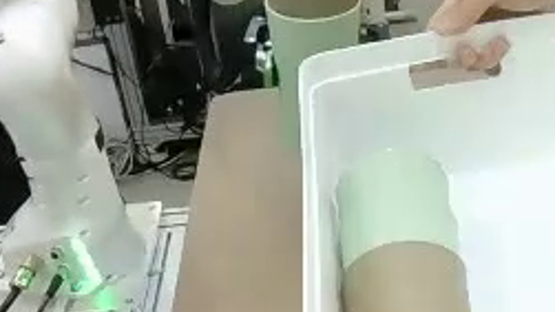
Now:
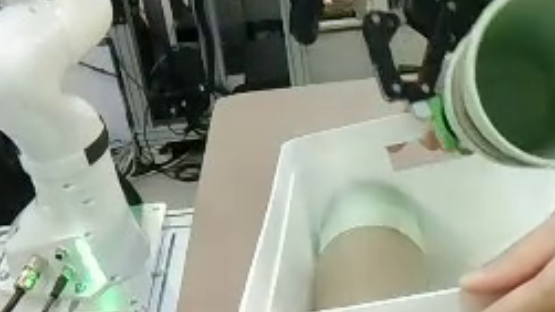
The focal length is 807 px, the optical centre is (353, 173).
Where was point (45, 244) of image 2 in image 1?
[41, 243]
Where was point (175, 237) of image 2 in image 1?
[171, 236]
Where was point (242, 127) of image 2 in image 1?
[239, 127]
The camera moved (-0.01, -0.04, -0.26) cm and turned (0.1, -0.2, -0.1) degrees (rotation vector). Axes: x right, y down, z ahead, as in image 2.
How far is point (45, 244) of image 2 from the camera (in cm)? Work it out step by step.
In image 1: (41, 243)
Lens distortion: too large to triangulate
Estimated depth ≈ 104.5 cm
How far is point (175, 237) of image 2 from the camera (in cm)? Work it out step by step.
In image 1: (171, 236)
Lens distortion: small
Corrected for the turn = (171, 236) rotated by (-0.1, 0.2, 0.1) degrees = (174, 237)
Shift in x = 174 − 175 = -1 px, too small to triangulate
Estimated depth ≈ 117.3 cm
